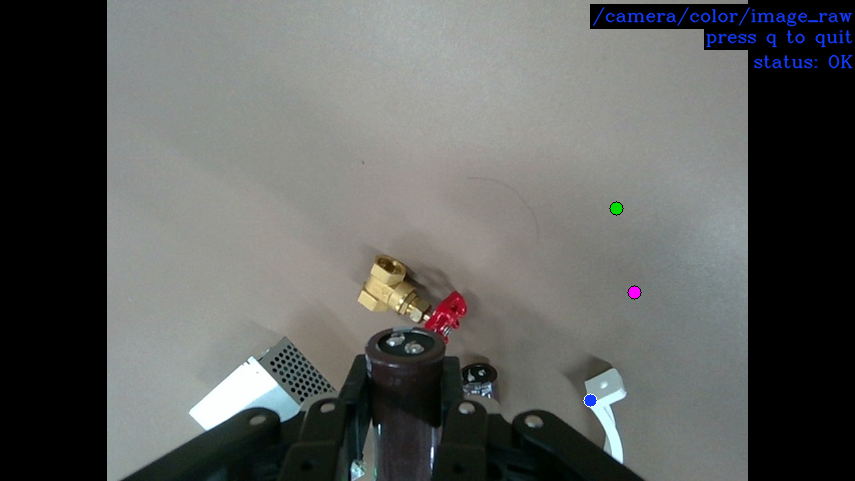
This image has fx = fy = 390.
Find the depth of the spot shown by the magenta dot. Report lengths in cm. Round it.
The spot shown by the magenta dot is at a depth of 26cm.
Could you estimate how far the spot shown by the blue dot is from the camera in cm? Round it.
The camera's distance to the spot shown by the blue dot comes out to 27cm.
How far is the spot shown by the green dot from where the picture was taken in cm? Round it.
The estimated depth of the spot shown by the green dot from the camera is 25cm.
